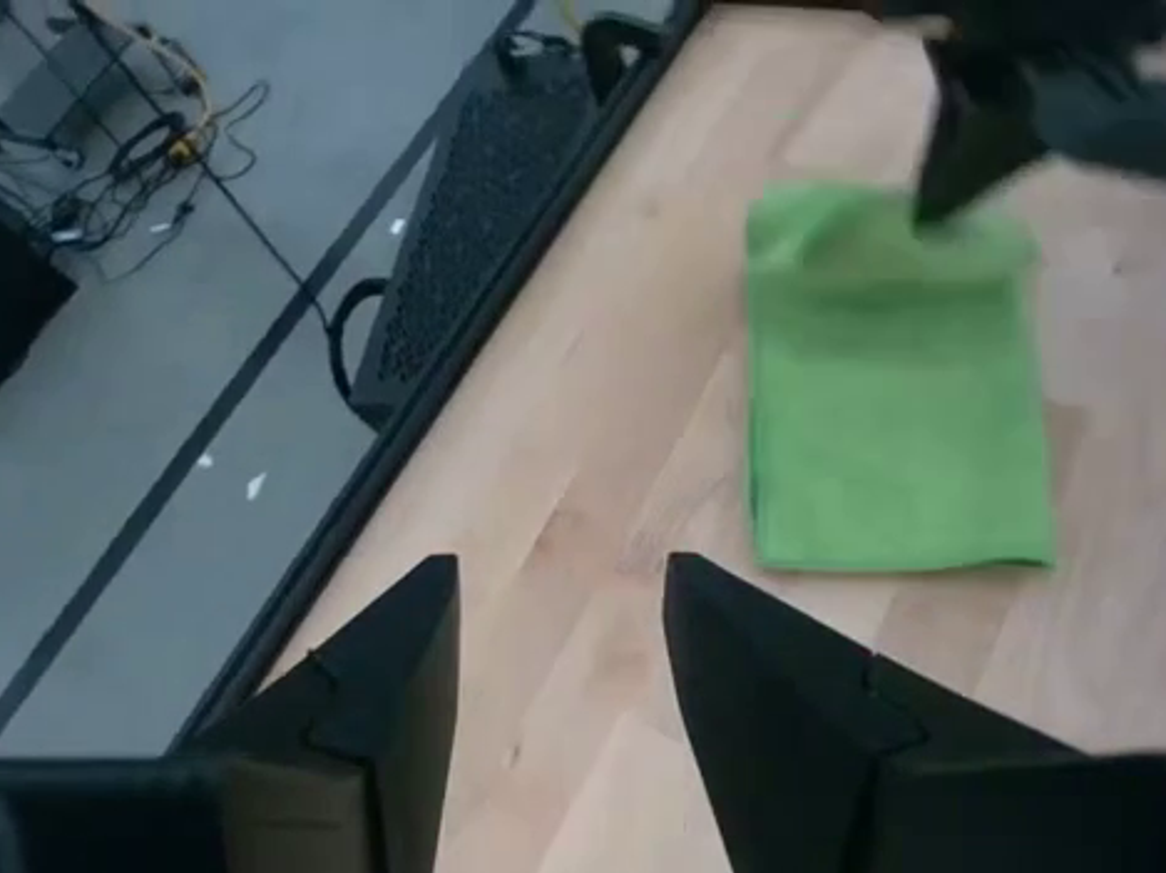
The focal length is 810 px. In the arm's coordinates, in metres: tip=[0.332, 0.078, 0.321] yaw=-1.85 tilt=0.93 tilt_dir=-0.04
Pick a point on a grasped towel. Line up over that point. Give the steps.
Grasped towel: at (896, 411)
Where the gripper would land: (724, 840)
Offset right in the image ≈ 0.124 m
Offset up in the image ≈ 0.212 m
Image right, in the arm's axes = (cos(yaw), sin(yaw)) = (cos(-1.85), sin(-1.85)) = (-0.276, -0.961)
Image up, in the arm's axes = (-sin(yaw), cos(yaw)) = (0.961, -0.276)
Move = offset right × image right + offset up × image up = 0.124 × (-0.276, -0.961) + 0.212 × (0.961, -0.276) = (0.170, -0.178) m
New position = tip + move = (0.332, 0.078) + (0.170, -0.178) = (0.502, -0.100) m
Distance to move = √(0.170² + (-0.178)²) = 0.246 m
Lined up before the move (within 0.02 m)? 0.246 ≥ 0.02, so no
